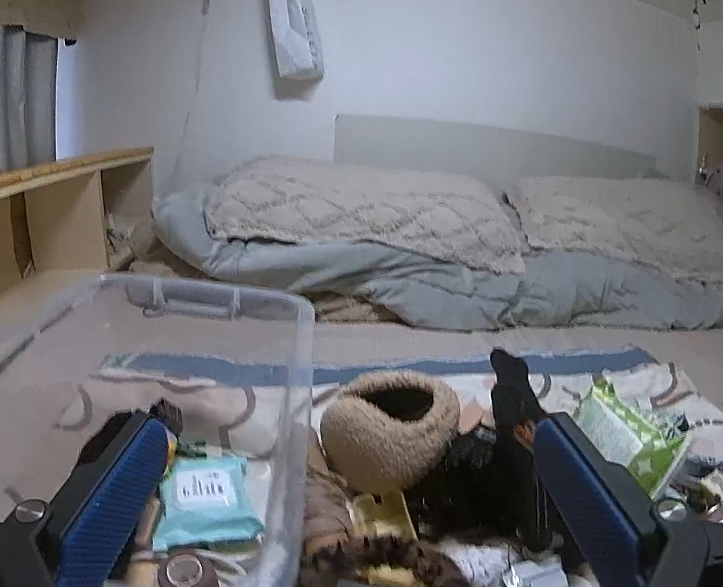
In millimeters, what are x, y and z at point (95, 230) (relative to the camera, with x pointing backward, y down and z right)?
(-917, -153, -644)

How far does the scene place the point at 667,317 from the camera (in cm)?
86.0

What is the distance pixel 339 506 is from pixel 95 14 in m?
1.499

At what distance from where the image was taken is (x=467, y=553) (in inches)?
12.59

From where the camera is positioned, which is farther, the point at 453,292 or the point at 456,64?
the point at 456,64

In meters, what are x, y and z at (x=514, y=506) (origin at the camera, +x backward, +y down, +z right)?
(-0.330, 0.182, 0.133)

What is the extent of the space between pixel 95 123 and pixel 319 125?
728mm

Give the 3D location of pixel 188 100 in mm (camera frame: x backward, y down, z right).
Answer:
(-1146, -577, -513)

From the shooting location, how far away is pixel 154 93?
1125 millimetres

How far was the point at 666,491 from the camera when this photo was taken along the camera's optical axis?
0.362 m

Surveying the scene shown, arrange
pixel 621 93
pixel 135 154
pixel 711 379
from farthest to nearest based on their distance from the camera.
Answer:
pixel 621 93, pixel 135 154, pixel 711 379

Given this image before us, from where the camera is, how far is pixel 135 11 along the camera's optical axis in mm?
1014

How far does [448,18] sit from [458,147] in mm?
411

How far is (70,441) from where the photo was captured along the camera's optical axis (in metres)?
0.418

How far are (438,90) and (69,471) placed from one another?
127.6 centimetres

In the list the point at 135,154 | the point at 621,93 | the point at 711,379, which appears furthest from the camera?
the point at 621,93

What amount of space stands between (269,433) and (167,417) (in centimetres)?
13.5

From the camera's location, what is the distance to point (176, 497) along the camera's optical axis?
14.20 inches

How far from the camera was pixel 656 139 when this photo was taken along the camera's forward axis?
1.277 m

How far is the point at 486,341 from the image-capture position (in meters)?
0.816

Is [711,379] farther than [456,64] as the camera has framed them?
No

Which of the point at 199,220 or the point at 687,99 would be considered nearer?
the point at 199,220

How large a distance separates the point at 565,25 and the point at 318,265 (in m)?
1.158
